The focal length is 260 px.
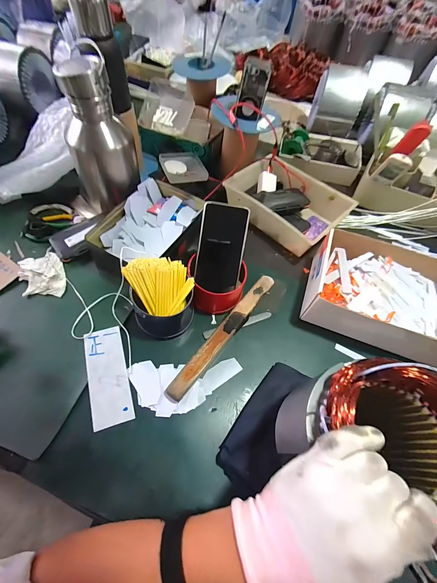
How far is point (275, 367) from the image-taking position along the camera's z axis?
16.21 inches

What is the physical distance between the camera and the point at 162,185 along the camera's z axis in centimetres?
56.9

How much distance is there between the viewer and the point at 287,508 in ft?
0.65

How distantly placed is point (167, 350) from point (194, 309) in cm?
8.7

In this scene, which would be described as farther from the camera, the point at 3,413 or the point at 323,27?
the point at 323,27

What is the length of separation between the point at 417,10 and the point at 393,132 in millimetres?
800

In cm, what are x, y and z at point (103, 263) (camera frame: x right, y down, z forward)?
(-22.5, -5.1, 49.3)

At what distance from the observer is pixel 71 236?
1.669 ft

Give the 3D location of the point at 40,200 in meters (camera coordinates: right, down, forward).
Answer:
(-0.408, -0.204, 0.583)

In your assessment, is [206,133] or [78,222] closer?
[78,222]

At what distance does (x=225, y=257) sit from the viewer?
0.46m

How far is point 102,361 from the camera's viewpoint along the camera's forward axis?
394 mm

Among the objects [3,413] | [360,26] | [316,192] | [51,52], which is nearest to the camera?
[3,413]

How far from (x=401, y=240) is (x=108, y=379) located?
681 mm

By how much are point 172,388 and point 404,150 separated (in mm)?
668

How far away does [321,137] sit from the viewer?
0.73 m

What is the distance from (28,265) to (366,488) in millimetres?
594

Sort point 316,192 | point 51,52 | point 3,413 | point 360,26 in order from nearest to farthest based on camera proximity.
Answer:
point 3,413
point 316,192
point 51,52
point 360,26

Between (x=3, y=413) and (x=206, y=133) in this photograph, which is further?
(x=206, y=133)

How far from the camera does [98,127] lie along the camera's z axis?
0.48 metres

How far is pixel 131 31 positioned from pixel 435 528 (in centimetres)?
144.3

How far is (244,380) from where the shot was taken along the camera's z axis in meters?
0.41

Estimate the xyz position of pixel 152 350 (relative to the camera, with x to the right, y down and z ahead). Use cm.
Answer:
(-11.0, 9.9, 41.3)
